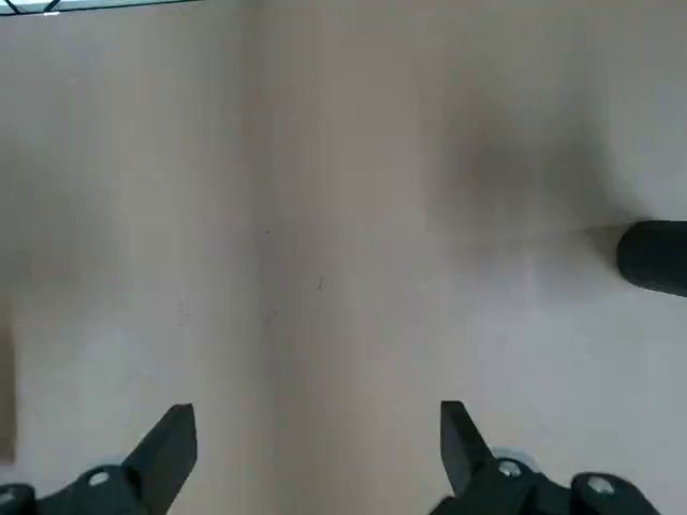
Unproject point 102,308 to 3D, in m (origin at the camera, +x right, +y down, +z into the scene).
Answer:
(-0.328, 0.066, 0.558)

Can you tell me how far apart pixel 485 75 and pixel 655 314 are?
0.413 metres

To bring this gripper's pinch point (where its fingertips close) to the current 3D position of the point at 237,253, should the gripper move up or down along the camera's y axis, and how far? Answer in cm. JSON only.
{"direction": "up", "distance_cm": 6.2}

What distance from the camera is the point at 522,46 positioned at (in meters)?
0.545

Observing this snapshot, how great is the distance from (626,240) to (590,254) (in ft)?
0.156

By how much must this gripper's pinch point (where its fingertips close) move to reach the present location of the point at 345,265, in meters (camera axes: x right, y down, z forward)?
(0.009, -0.046, 0.409)

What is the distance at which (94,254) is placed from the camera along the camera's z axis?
21.73 inches

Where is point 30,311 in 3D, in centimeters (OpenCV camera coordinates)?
(-42.4, 7.1, 55.5)

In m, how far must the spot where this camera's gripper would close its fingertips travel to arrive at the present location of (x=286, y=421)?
0.466

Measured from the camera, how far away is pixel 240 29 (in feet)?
1.746

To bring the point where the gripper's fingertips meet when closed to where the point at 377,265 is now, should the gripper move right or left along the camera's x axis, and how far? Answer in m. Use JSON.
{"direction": "right", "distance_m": 0.052}

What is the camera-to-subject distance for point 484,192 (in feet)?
1.842

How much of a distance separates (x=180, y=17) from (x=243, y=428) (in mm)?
555

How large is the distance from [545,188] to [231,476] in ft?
1.956

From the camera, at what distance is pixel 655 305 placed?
1.916 ft

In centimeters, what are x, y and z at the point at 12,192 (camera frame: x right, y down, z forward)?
(-43.7, -8.8, 54.2)

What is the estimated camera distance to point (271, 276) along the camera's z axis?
0.562m

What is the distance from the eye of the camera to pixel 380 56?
54.1cm

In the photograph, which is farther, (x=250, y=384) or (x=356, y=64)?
(x=250, y=384)

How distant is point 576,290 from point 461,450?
1.819 feet

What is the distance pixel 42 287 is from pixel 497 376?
63.6 cm

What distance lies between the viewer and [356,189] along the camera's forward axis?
21.87 inches

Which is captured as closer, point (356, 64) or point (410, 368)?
point (356, 64)

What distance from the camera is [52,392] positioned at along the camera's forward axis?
0.566 metres
